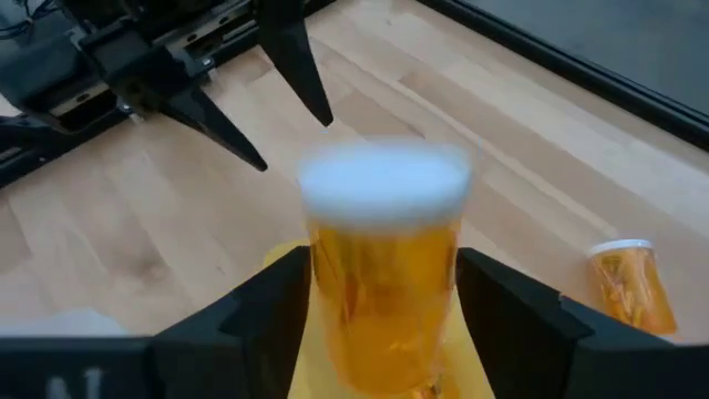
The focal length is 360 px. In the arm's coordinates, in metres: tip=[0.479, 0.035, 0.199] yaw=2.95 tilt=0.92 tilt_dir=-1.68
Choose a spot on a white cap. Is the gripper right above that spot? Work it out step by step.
White cap: pixel (618, 244)
Spot straight below the gripper: (394, 358)
Error right in the picture ≈ 0.186 m
Error up in the picture ≈ 0.080 m
Picture right, in the arm's axes = (cos(yaw), sin(yaw)) = (cos(2.95), sin(2.95)) = (-0.982, 0.190)
Picture up, in the arm's axes = (-sin(yaw), cos(yaw)) = (-0.190, -0.982)
Move = error right · picture right + error up · picture up = 0.186 · (-0.982, 0.190) + 0.080 · (-0.190, -0.982) = (-0.198, -0.043) m
Target = tip + move = (0.479, 0.035) + (-0.198, -0.043) = (0.281, -0.008) m
Length of the move = √((-0.198)² + (-0.043)²) = 0.203 m
Lined up (within 0.02 m)? 0.203 ≥ 0.02, so no
